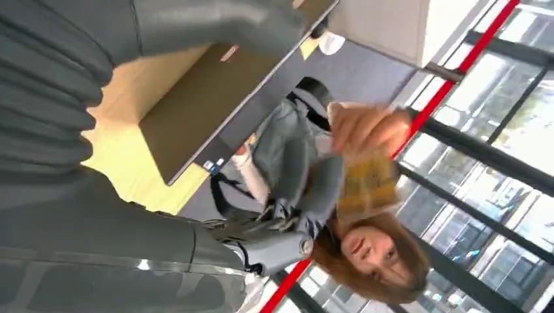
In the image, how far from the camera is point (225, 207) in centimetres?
102.4
